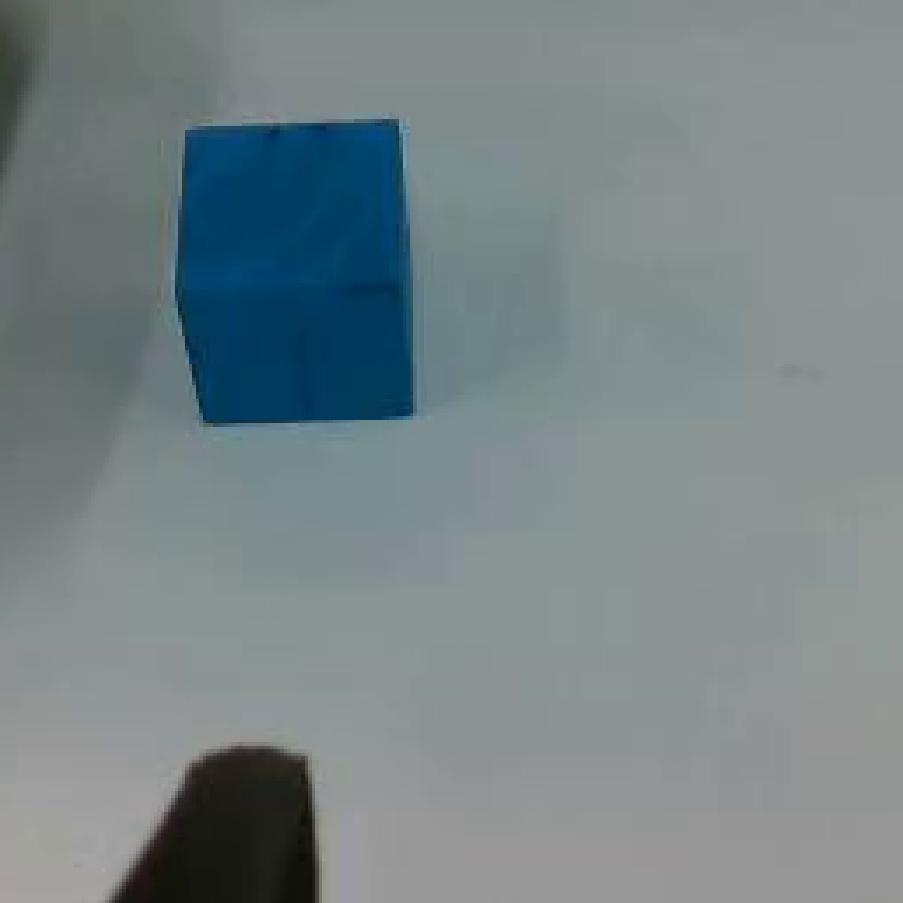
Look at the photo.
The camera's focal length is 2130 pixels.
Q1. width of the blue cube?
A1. It measures about 4.9 centimetres.

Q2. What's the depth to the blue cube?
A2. Around 46.1 centimetres.

